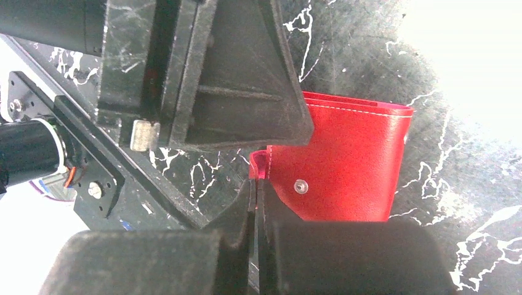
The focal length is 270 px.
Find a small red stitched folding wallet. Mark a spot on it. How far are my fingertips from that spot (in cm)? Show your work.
Where the fingertips would meet: pixel (258, 184), depth ≈ 14.9 cm
Small red stitched folding wallet: pixel (332, 176), depth ≈ 15.0 cm
Forward = object depth - fingertip depth = 15.0 - 14.9 = 0.1 cm
Right of the fingertips ≈ 4.2 cm
Down from the fingertips ≈ -0.4 cm
Straight-line distance = √(forward² + right² + down²) = √(0.1² + 4.2² + (-0.4)²) = 4.2 cm
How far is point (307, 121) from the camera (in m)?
0.137
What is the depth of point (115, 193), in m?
0.283
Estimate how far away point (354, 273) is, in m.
0.030
